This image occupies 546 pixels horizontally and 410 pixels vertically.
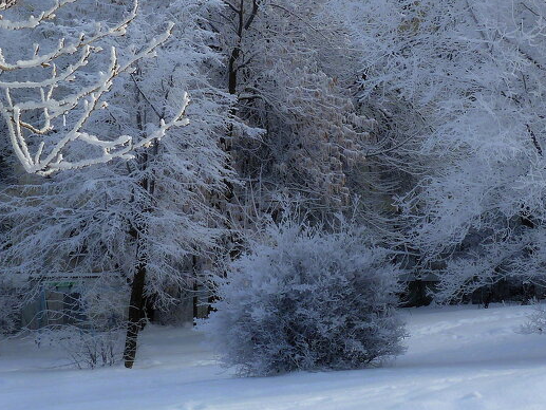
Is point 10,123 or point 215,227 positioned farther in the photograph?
point 215,227

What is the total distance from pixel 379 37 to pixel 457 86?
1.48 metres

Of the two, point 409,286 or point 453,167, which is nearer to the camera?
point 453,167

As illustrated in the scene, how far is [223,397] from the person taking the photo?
31.1 feet

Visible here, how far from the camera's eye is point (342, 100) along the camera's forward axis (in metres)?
18.5

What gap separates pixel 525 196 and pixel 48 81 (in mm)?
7764

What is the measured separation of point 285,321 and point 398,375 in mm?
1644

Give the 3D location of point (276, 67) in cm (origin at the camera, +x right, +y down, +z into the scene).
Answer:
(6, -268, 1822)

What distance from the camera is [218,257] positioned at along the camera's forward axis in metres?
17.0

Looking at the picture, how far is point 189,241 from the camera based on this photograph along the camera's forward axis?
16.3 meters

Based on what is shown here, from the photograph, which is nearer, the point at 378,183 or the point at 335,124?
the point at 335,124

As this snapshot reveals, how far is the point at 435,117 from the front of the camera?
1262cm

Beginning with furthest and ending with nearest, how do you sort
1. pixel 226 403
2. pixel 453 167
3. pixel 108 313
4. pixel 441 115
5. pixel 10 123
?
pixel 108 313 → pixel 453 167 → pixel 441 115 → pixel 226 403 → pixel 10 123

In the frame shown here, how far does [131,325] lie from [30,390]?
12.8ft

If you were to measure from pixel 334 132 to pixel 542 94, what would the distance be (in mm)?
6995

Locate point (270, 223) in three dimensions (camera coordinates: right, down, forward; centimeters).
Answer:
(-3, 28, 1471)

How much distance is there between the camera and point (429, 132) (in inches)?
810

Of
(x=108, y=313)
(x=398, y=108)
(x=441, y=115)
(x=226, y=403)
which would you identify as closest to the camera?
(x=226, y=403)

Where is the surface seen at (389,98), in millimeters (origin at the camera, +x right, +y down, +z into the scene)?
(2626, -2398, 21045)

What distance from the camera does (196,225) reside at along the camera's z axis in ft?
52.6

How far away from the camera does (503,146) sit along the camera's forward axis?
34.9 ft

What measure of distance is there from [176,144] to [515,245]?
239 inches

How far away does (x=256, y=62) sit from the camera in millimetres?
18417
